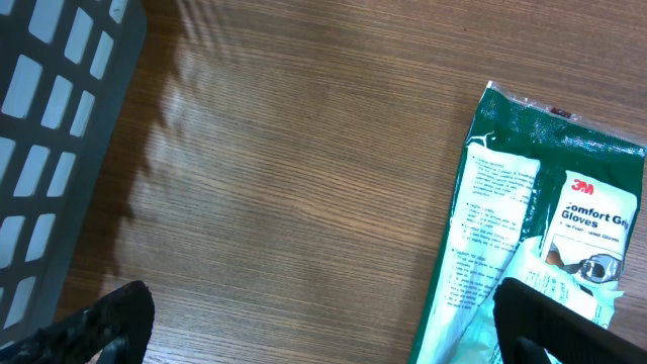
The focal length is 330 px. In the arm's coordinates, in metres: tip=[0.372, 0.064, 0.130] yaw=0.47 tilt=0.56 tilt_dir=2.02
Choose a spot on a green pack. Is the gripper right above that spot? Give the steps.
Green pack: pixel (549, 186)
Going straight down, the gripper lands at: (316, 250)
Error right in the image ≈ 0.163 m
Error up in the image ≈ 0.047 m
Image right, in the arm's axes = (cos(yaw), sin(yaw)) = (cos(0.47), sin(0.47)) = (0.892, 0.453)
Image up, in the arm's axes = (-sin(yaw), cos(yaw)) = (-0.453, 0.892)
Move = error right * image right + error up * image up = 0.163 * (0.892, 0.453) + 0.047 * (-0.453, 0.892) = (0.124, 0.116) m
Target = tip + move = (0.372, 0.064) + (0.124, 0.116) = (0.496, 0.180) m
Distance to move = sqrt(0.124^2 + 0.116^2) = 0.170 m
Lined up (within 0.02 m)? 0.170 >= 0.02, so no
